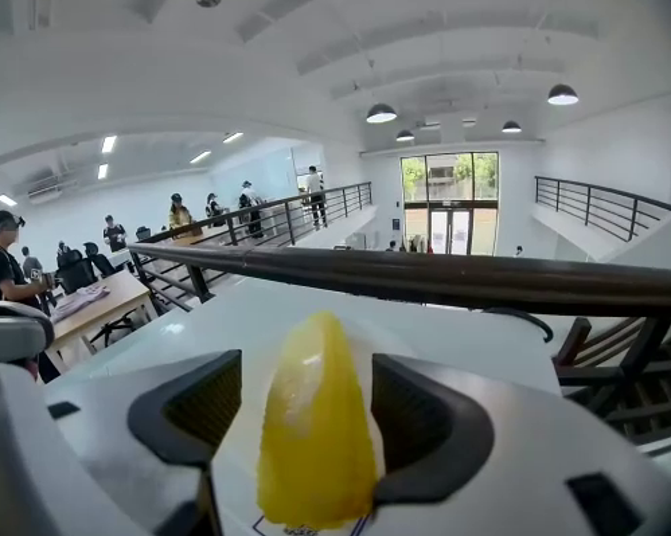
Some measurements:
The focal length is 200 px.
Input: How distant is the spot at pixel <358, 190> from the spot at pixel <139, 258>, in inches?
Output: About 228.4 in, straight-line.
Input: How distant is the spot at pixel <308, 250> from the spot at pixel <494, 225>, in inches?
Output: About 272.5 in, straight-line.
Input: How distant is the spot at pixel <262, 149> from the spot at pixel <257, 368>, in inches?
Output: About 231.9 in, straight-line.
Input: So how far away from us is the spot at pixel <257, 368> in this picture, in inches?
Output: The depth is 6.9 in.
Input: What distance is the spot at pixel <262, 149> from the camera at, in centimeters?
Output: 471.2 cm, roughly.
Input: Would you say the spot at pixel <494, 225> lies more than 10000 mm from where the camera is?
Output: no
